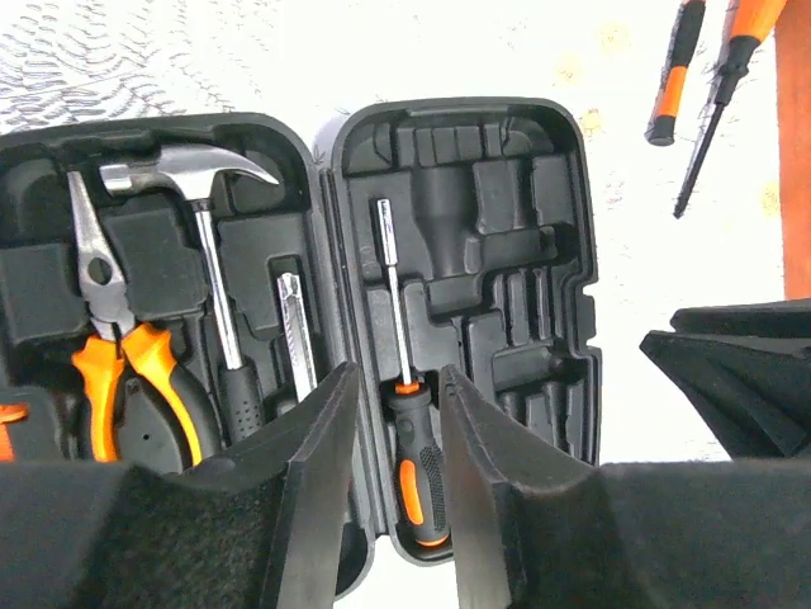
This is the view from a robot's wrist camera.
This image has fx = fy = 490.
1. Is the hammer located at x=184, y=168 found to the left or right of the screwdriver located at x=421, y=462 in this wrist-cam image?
Left
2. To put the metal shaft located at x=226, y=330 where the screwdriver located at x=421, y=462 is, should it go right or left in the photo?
Right
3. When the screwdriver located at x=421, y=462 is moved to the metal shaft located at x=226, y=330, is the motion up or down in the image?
Up
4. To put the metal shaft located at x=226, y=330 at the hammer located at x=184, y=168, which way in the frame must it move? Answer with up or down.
Up
